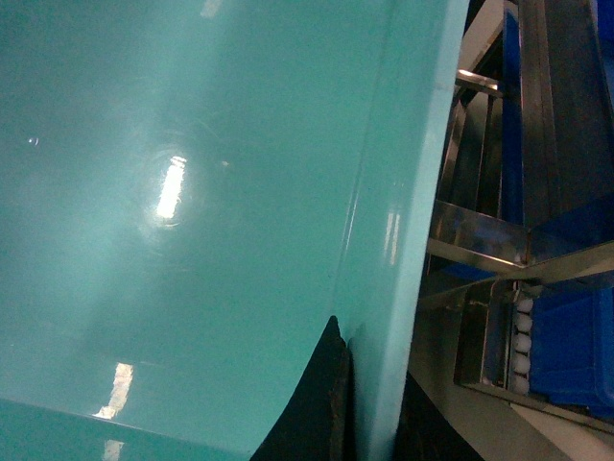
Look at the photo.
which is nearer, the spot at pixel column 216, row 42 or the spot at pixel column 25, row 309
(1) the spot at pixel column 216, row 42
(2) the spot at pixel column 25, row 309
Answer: (2)
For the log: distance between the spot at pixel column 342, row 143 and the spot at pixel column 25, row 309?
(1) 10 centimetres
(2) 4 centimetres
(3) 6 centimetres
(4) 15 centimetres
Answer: (4)
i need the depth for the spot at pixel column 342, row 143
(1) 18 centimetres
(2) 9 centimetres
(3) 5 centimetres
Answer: (1)
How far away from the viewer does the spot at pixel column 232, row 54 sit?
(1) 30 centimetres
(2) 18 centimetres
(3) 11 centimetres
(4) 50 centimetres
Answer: (2)
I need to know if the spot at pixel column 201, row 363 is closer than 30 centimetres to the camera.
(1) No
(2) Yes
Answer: (2)
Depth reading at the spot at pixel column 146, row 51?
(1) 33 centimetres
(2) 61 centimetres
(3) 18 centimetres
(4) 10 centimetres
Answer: (3)
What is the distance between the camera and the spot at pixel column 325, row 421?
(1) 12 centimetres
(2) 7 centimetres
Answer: (2)
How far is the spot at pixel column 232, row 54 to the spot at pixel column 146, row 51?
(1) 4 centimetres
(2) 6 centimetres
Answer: (1)
